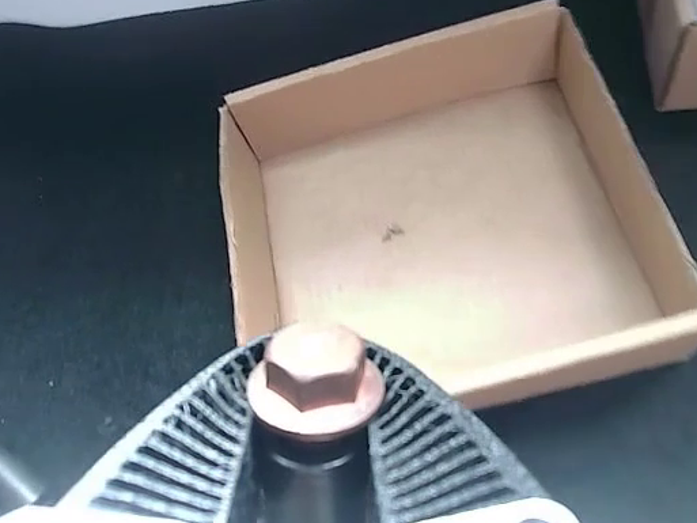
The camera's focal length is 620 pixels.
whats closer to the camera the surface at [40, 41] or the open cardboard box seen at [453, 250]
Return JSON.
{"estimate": "open cardboard box seen at [453, 250]"}
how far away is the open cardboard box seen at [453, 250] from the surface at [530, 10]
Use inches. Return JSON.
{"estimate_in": 4}
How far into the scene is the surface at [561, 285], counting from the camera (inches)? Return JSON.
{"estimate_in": 10}
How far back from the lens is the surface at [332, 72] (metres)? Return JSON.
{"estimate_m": 0.27}
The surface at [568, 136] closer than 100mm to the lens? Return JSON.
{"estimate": false}
